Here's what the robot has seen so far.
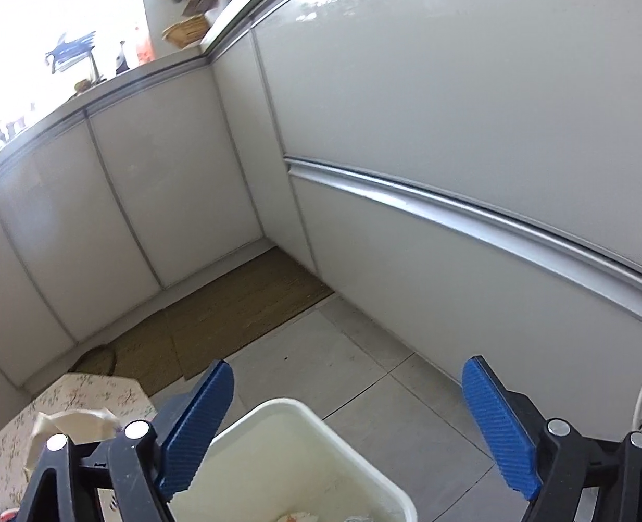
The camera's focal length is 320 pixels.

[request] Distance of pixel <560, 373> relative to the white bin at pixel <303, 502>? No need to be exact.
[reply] Straight line: 17 in.
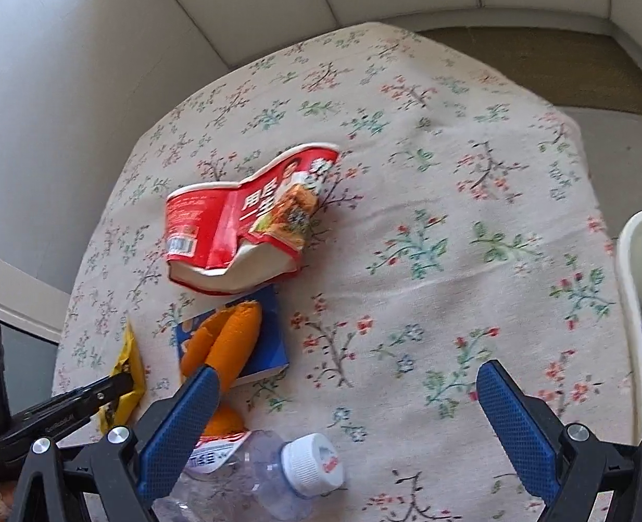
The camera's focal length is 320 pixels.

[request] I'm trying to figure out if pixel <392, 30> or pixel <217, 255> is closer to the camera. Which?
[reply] Should be pixel <217, 255>.
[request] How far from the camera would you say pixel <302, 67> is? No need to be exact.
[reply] 13 in, roughly.
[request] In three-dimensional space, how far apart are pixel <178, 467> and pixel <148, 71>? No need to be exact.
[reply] The distance is about 35 in.
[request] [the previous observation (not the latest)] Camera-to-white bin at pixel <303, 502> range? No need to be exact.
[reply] Roughly 16 in.
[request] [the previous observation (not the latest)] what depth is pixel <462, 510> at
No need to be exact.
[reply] I'd estimate 14 in.
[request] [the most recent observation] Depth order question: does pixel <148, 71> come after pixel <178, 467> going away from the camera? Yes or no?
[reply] yes
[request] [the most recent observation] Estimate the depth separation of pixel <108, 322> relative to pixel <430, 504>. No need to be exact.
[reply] Pixel <108, 322> is farther by 7 in.
